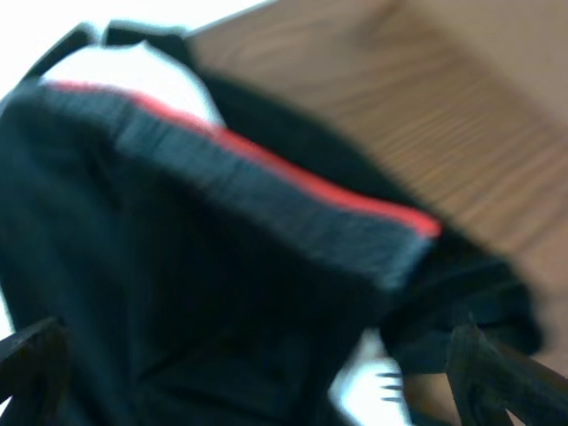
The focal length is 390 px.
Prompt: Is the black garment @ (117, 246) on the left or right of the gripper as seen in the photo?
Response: left

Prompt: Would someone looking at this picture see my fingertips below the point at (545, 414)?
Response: no

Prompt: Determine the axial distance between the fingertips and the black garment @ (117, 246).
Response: 11.5 cm

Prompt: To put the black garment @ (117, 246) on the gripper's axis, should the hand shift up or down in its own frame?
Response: down

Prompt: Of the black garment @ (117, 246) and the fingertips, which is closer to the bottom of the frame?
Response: the fingertips

